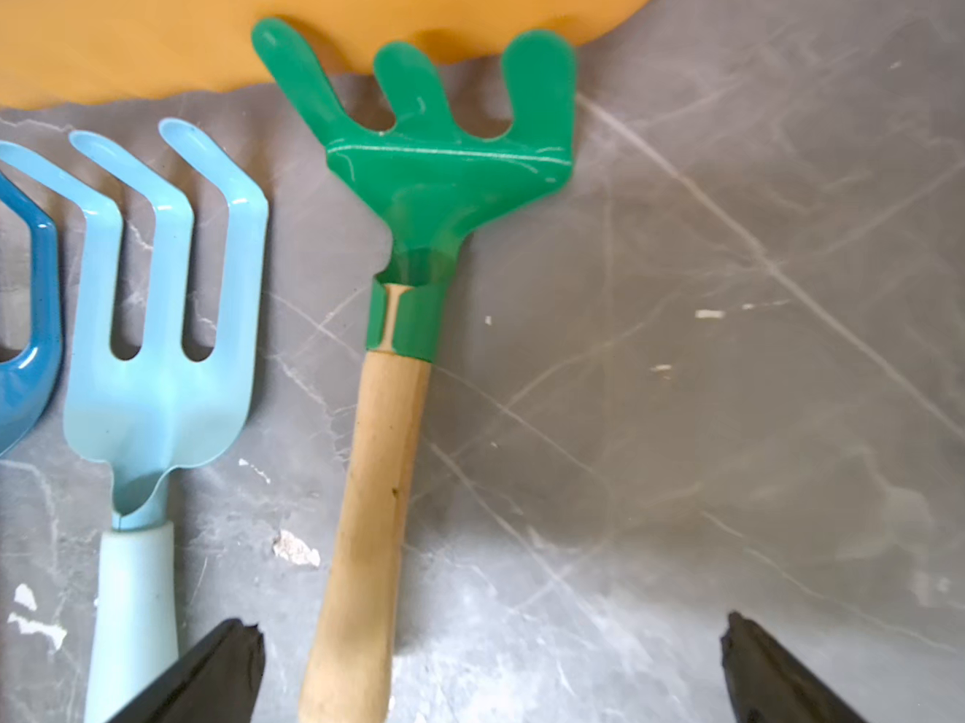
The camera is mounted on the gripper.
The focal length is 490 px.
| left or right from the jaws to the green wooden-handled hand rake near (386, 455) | left |
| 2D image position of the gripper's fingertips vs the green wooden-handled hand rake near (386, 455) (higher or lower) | lower |
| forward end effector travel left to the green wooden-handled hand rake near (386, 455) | 4cm |
